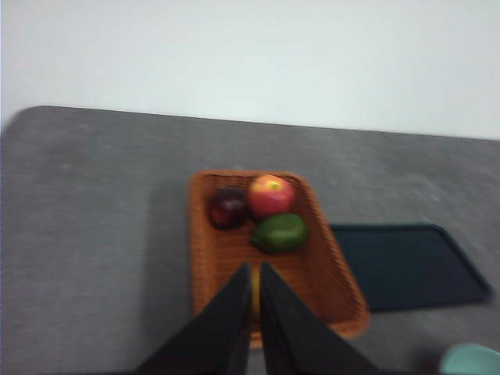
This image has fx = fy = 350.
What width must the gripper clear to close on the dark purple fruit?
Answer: Around 5.7 cm, I'd say.
